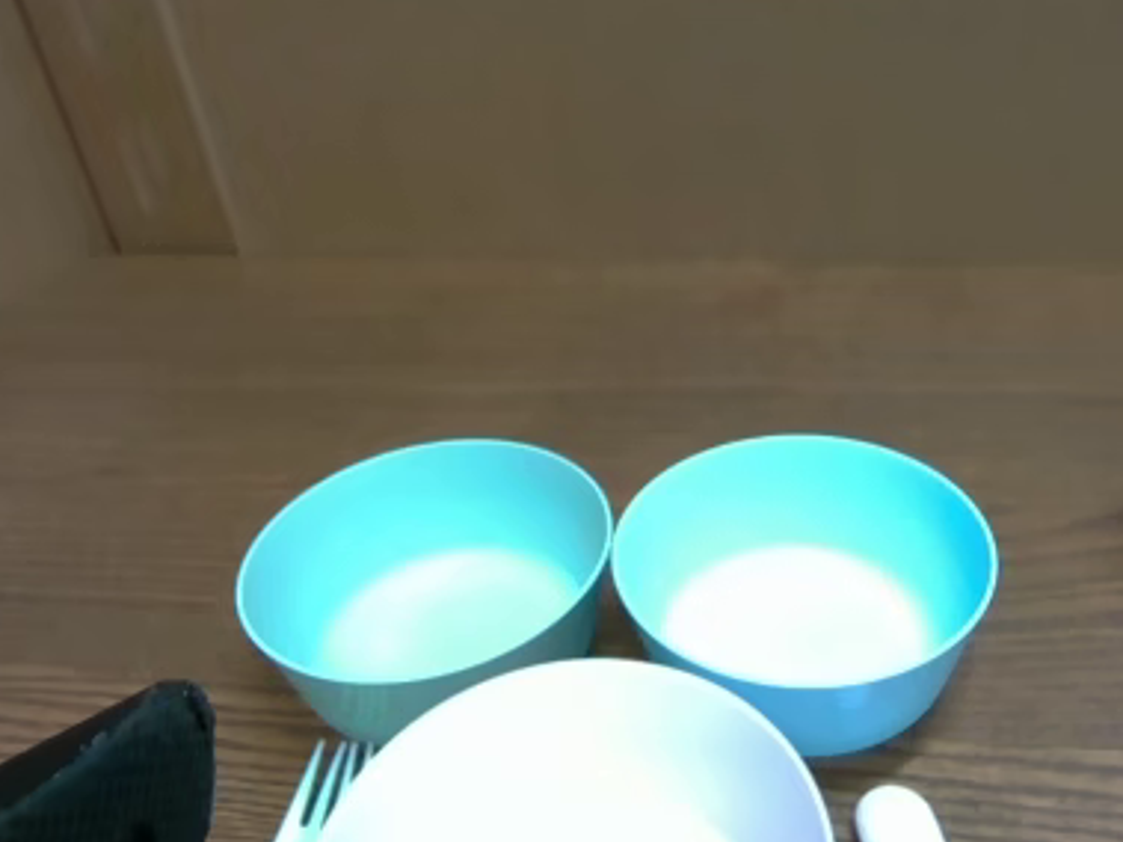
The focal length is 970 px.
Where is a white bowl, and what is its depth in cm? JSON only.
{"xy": [594, 793], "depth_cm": 26.4}
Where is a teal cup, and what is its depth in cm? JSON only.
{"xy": [804, 564], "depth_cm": 36.1}
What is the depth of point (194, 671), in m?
0.33
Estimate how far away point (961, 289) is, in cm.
55.9
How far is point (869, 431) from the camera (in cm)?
43.8
